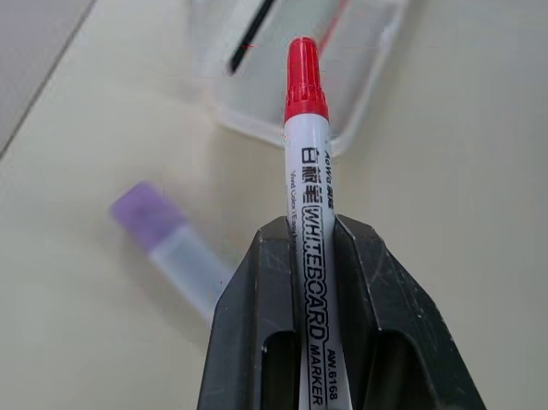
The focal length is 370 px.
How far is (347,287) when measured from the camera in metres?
0.076

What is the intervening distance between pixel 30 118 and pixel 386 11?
244 millimetres

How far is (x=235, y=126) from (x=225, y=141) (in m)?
0.011

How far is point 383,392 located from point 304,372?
20 mm

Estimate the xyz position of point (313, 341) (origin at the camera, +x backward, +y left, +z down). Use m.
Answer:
(-0.080, -0.009, 0.030)

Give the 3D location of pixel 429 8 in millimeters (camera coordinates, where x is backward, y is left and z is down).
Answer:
(-245, -105, -133)

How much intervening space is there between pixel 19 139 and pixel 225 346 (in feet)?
0.781

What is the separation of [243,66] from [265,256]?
187 millimetres

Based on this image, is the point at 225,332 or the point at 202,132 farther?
the point at 202,132

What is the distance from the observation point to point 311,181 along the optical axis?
0.095 metres

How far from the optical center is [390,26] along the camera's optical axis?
23.8 cm

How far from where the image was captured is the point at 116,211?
0.193 m

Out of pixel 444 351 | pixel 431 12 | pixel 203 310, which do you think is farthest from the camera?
pixel 431 12

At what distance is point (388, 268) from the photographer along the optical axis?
7.1 cm

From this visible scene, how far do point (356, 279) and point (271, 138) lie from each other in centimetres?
15.5

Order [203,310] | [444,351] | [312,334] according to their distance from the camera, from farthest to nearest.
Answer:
[203,310]
[312,334]
[444,351]

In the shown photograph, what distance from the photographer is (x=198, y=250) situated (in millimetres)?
188

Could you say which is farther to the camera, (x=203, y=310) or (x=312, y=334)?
(x=203, y=310)

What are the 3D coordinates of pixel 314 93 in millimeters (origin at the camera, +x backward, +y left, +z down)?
(-105, -12, -32)

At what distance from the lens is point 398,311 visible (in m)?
0.062

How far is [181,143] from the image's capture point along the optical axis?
0.719 feet

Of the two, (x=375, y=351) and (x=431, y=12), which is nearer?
(x=375, y=351)

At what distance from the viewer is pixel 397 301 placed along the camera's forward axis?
0.064 meters
